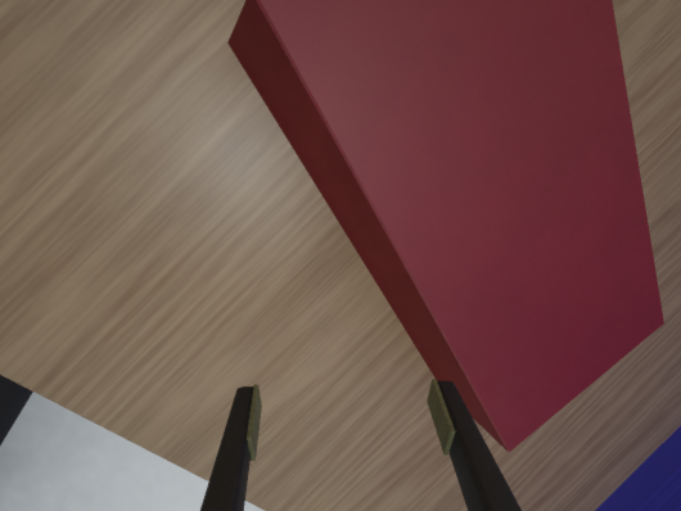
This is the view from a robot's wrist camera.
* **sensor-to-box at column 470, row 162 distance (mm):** 149
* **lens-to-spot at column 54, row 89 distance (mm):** 144
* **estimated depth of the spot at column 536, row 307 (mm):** 187
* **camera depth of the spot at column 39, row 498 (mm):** 968
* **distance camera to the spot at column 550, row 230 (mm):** 175
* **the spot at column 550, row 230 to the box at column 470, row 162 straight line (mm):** 57
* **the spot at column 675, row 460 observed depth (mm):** 474
